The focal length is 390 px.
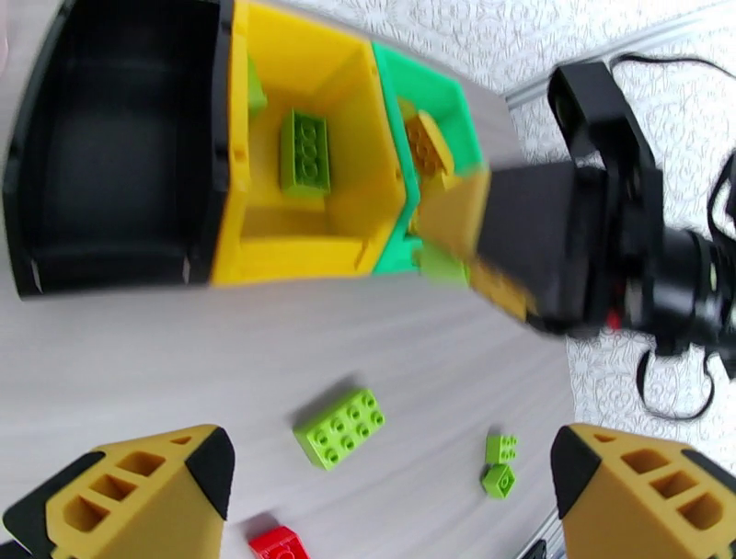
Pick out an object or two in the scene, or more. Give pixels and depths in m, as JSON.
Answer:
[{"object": "yellow bin", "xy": [312, 93], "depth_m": 0.302}, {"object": "black bin", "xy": [110, 147], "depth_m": 0.192}]

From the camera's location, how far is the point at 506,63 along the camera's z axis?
0.55m

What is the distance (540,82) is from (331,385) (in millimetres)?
630

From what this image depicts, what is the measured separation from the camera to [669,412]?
19.29 inches

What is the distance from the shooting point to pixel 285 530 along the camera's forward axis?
21.1cm

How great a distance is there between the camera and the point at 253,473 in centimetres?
22.0

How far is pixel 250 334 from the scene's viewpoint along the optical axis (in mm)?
246

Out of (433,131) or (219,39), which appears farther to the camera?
(433,131)

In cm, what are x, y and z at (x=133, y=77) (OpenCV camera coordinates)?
(-17.5, -13.9, 20.4)

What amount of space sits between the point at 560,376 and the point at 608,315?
511 mm

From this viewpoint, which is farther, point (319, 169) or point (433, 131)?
point (433, 131)

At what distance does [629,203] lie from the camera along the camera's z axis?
0.12 metres

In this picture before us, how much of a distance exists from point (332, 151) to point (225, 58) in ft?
0.42

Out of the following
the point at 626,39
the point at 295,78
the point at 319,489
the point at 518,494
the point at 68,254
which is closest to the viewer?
the point at 68,254

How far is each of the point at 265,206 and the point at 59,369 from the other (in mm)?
182

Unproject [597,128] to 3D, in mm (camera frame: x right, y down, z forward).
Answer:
(111, -73, 162)

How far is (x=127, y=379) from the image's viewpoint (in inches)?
7.13

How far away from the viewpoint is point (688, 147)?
44.4 cm
